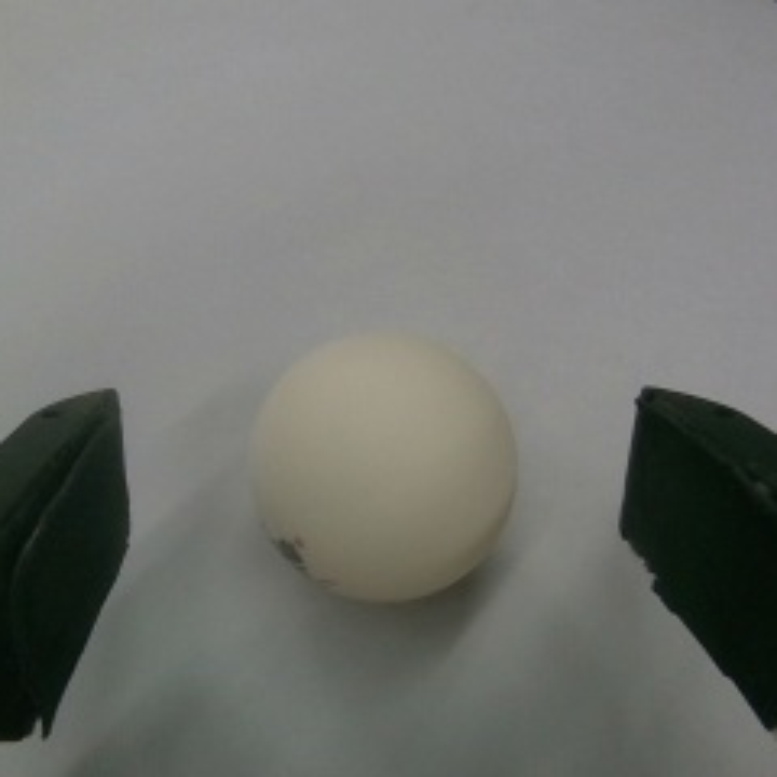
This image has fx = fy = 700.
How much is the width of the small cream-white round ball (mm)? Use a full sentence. From the image, the width of the small cream-white round ball is estimated at 36 millimetres.
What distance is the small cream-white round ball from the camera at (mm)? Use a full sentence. Along the camera's viewing axis, the small cream-white round ball is 90 millimetres out.
